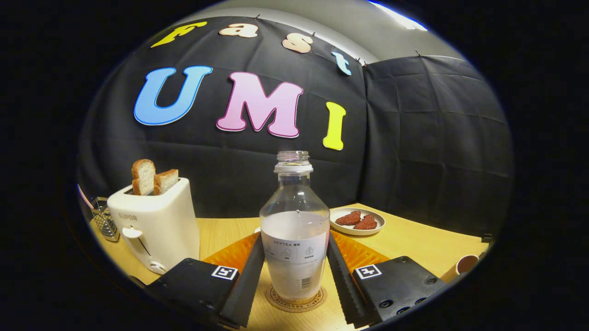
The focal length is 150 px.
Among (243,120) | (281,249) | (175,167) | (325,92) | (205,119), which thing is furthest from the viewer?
(325,92)

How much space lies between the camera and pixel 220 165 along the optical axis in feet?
1.502

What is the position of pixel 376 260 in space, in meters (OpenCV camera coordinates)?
(0.054, 0.072, 0.077)

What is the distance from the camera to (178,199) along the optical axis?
16.3cm

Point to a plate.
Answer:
(378, 226)

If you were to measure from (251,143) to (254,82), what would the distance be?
291 millimetres

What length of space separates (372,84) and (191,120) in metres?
1.353

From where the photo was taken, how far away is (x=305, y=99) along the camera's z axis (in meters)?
0.642

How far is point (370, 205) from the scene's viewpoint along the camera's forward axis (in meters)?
0.990

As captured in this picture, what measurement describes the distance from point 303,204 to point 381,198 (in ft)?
3.421

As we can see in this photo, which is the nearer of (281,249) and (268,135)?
(281,249)

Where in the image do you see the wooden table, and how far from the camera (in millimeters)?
(414, 243), 297 millimeters

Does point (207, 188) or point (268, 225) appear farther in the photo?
point (207, 188)

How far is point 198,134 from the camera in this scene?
1.307ft

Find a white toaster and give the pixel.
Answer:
(156, 225)

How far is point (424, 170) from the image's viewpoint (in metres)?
0.736

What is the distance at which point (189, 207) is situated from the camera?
0.232 m

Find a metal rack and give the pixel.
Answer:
(103,218)

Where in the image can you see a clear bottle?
(294, 230)

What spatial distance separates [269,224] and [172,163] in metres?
0.461

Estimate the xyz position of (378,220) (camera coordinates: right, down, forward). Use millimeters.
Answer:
(279, 198, 455)

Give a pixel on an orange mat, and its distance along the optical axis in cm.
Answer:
(232, 253), 9.4 cm

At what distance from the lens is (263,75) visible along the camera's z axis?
50.1 cm
